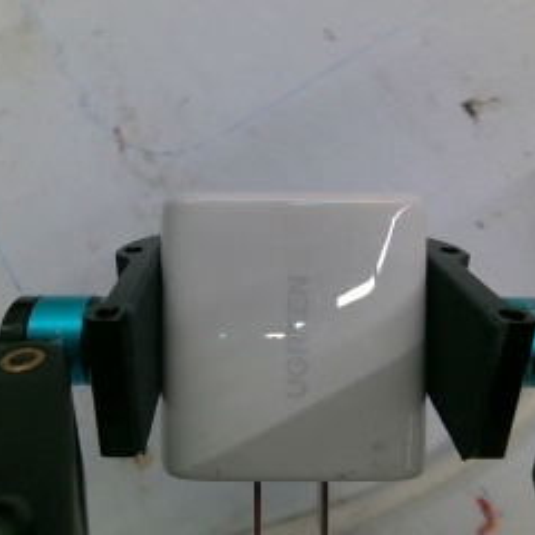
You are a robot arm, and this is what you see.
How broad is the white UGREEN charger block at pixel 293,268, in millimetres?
Something like 49 millimetres.
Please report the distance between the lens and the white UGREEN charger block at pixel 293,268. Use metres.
Depth: 0.092 metres.
